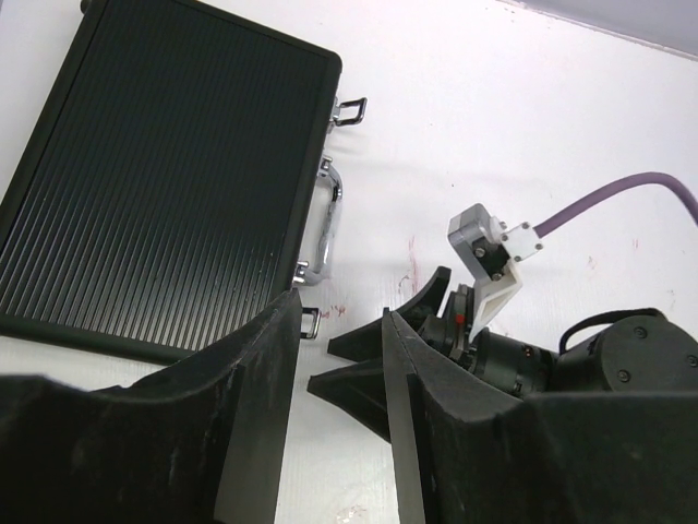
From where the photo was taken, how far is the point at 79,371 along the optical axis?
330mm

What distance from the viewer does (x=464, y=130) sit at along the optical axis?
0.495 m

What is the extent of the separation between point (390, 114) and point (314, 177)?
16.2cm

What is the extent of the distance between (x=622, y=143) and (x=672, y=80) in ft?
0.572

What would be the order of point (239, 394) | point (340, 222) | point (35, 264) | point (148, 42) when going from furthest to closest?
point (340, 222) → point (148, 42) → point (35, 264) → point (239, 394)

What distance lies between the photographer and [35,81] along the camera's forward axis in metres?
0.365

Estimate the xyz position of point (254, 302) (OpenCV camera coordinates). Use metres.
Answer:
(-0.073, 0.027, 0.320)

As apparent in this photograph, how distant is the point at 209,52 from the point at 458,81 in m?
0.295

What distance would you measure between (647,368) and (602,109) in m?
0.489

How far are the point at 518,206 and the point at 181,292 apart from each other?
38.0 cm

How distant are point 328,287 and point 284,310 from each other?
28.4 centimetres

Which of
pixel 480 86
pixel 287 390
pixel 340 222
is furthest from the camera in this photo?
pixel 480 86

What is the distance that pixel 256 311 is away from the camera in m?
0.320

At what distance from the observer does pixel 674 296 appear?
1.789 feet

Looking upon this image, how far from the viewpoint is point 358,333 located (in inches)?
13.92

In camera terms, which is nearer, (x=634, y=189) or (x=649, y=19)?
(x=634, y=189)

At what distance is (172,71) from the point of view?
338 mm

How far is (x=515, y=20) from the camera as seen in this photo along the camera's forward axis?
1.842 ft

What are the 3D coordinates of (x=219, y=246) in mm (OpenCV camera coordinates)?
(-99, -16, 321)

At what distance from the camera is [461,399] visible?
72 millimetres

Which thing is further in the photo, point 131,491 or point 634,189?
point 634,189

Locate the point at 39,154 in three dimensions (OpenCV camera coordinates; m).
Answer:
(-0.219, -0.079, 0.296)

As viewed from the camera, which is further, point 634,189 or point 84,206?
point 634,189
